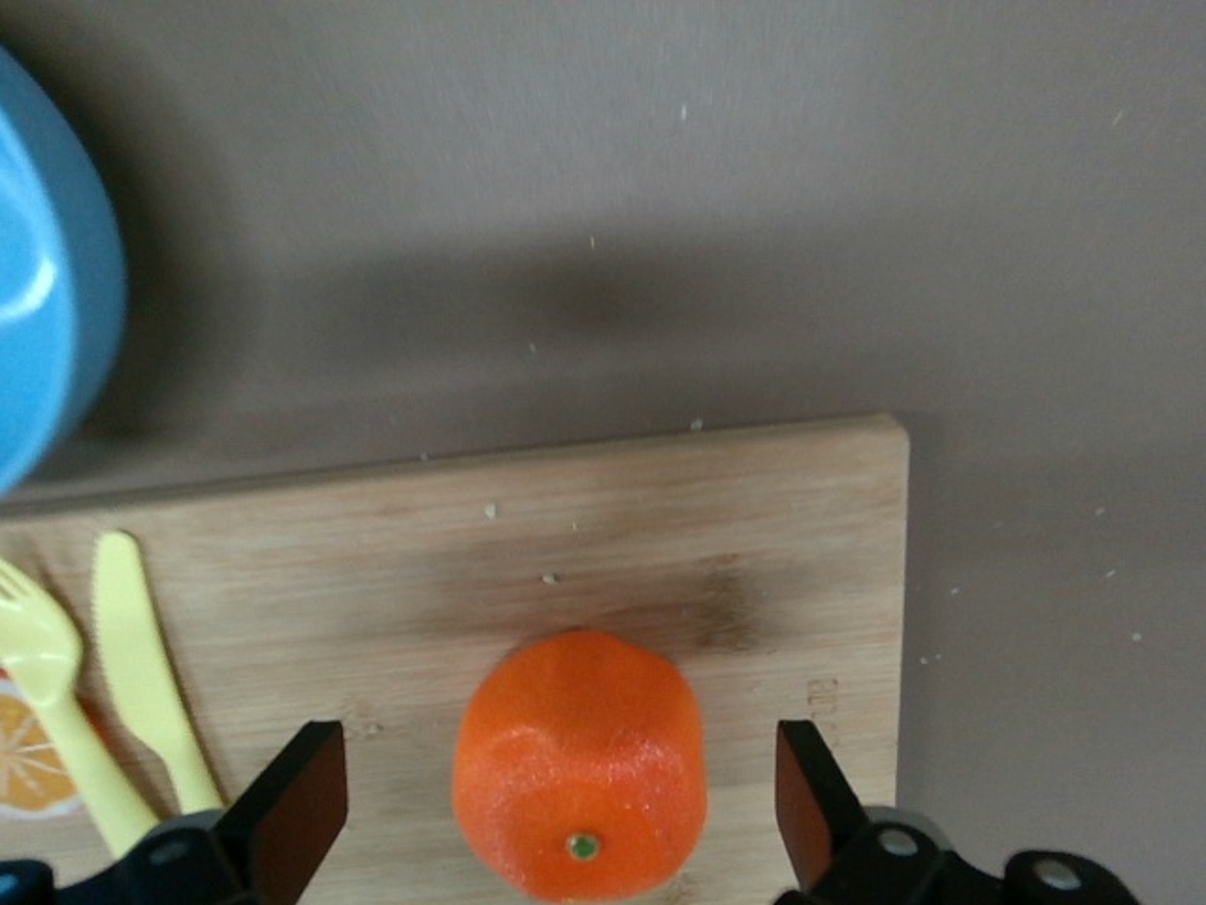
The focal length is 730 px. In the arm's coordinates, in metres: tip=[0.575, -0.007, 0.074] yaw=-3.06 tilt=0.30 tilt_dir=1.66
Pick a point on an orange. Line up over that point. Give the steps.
Orange: at (581, 760)
Spot straight below the gripper: (573, 586)
Offset right in the picture ≈ 0.004 m
Offset up in the picture ≈ -0.017 m
Picture right, in the arm's axes = (cos(yaw), sin(yaw)) = (cos(-3.06), sin(-3.06)) = (-0.997, -0.082)
Picture up, in the arm's axes = (-sin(yaw), cos(yaw)) = (0.082, -0.997)
Move = offset right · picture right + offset up · picture up = 0.004 · (-0.997, -0.082) + (-0.017) · (0.082, -0.997) = (-0.005, 0.017) m
Target = tip + move = (0.575, -0.007) + (-0.005, 0.017) = (0.570, 0.010) m
Distance to move = √((-0.005)² + 0.017²) = 0.018 m
Lined up before moving (within 0.02 m)? 0.018 < 0.02, so yes
